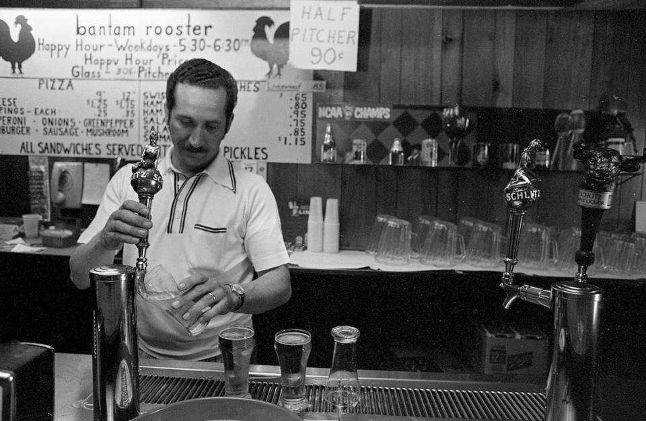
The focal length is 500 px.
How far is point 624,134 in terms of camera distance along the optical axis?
10.1 feet

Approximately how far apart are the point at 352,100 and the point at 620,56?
1.67 metres

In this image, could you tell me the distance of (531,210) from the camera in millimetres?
3141

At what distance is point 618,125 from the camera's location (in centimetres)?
306

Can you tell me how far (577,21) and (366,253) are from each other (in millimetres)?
1923

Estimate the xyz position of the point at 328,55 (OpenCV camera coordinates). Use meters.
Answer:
(0.03, -0.88, 2.83)

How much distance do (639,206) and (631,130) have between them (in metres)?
0.47

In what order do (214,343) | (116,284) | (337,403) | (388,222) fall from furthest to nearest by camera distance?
(388,222)
(214,343)
(337,403)
(116,284)

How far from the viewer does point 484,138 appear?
3.09 meters

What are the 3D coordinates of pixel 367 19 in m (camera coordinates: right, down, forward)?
(0.28, -1.18, 3.06)

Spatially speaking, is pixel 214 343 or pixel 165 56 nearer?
pixel 214 343

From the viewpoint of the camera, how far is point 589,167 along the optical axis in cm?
72

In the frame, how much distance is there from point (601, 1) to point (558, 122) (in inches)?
28.6

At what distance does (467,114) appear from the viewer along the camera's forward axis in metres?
3.05

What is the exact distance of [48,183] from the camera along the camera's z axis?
3.21 m

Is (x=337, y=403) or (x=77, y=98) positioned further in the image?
(x=77, y=98)

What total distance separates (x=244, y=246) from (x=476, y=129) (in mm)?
1915

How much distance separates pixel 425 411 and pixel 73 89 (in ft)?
10.0

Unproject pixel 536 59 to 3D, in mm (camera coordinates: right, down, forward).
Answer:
(1325, -937, 3090)

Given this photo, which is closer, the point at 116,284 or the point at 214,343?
the point at 116,284

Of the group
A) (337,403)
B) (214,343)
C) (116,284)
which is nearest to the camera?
(116,284)

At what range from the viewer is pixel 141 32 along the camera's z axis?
10.1ft

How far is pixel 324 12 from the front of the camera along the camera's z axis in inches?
110
